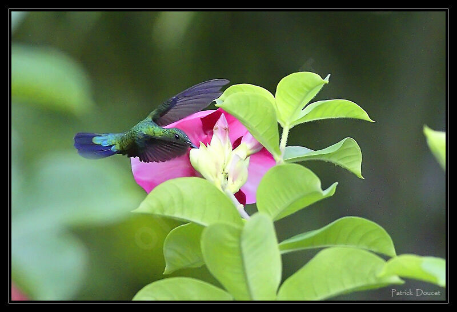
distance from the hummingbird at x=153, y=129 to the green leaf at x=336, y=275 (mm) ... 241
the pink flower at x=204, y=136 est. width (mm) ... 104
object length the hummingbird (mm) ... 129
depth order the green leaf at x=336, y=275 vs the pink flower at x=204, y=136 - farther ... pink flower
